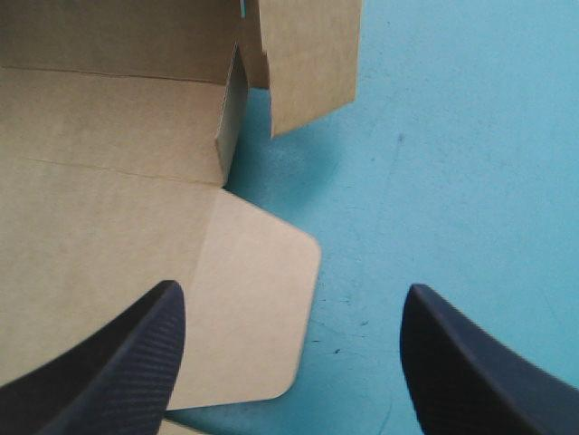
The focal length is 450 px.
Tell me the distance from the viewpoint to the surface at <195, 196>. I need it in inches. 16.8 inches from the camera.
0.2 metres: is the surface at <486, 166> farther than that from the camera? yes
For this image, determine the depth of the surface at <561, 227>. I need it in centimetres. Estimated at 41.5 centimetres.
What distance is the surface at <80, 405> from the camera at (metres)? Roughly 0.066 metres.
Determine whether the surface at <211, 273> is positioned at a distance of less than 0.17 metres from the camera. no
